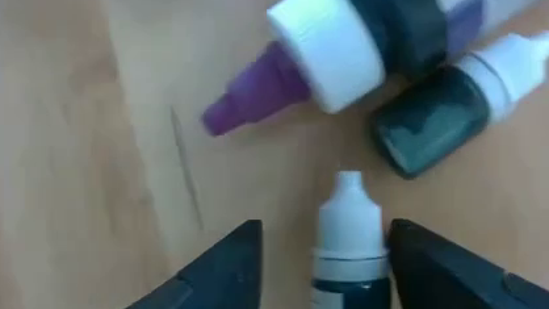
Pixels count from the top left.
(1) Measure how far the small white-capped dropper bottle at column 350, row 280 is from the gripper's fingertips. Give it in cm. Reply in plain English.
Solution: The gap between the jaw tips and the small white-capped dropper bottle at column 350, row 280 is about 1.9 cm.
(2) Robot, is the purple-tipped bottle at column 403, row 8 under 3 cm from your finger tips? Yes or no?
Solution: no
